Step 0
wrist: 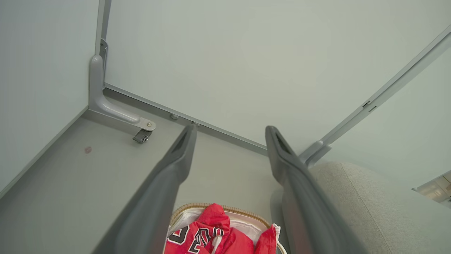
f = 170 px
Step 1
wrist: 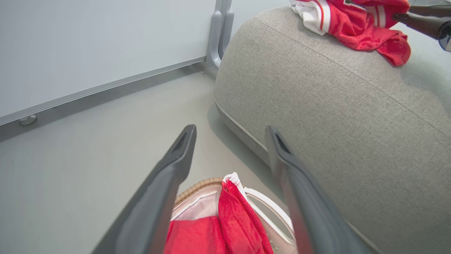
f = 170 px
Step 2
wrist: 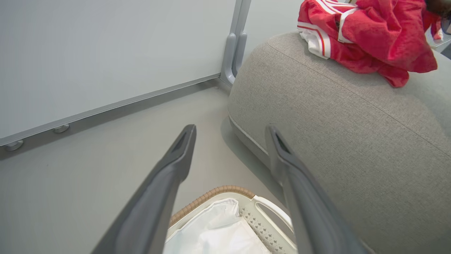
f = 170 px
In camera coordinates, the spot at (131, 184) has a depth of 41.0 centimetres.
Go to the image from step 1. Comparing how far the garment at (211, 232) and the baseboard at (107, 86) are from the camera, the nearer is the garment.
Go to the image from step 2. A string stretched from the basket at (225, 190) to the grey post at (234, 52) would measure 55.6 centimetres.
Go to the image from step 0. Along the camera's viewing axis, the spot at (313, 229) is 5.3 centimetres out.
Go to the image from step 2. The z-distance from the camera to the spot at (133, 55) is 43.9 centimetres.
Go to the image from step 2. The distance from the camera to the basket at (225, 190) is 30.2 centimetres.
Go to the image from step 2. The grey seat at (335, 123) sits 28.4 centimetres from the camera.
